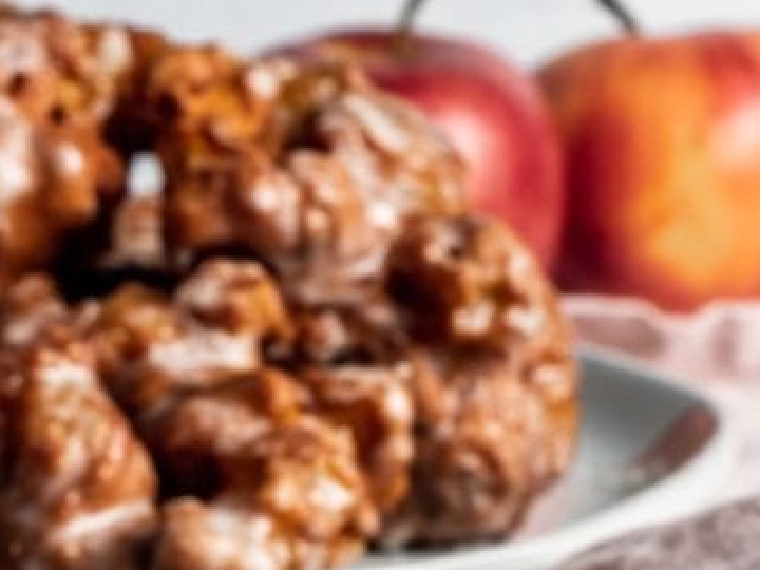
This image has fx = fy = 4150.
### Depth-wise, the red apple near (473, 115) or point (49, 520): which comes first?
In the comparison between the red apple near (473, 115) and point (49, 520), the closer to the camera is point (49, 520).

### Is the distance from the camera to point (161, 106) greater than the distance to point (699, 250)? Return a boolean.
False

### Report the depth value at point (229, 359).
The camera sees point (229, 359) at a depth of 62.2 cm.

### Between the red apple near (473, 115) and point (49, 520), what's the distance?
The actual distance between the red apple near (473, 115) and point (49, 520) is close to 25.3 cm.

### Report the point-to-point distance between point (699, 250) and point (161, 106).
The vector from point (699, 250) to point (161, 106) has a length of 24.3 cm.

